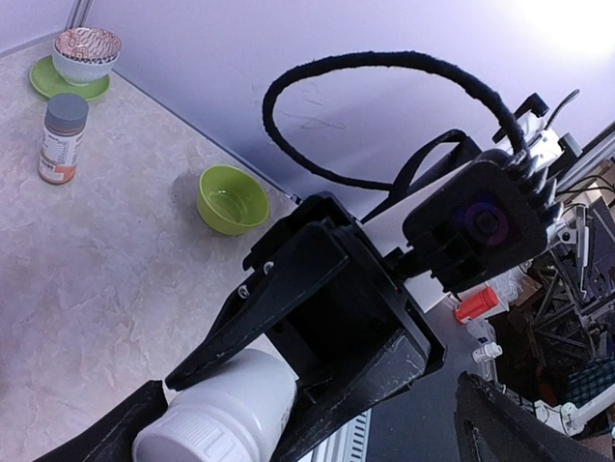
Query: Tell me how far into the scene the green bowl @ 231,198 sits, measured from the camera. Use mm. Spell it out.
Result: Five hundred nineteen millimetres.
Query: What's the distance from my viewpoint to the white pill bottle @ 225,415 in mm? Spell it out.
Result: Seventy-four millimetres.
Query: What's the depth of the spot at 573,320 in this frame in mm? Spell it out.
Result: Two thousand six hundred seventy-three millimetres.
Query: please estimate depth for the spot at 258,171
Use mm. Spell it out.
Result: Seven hundred six millimetres.
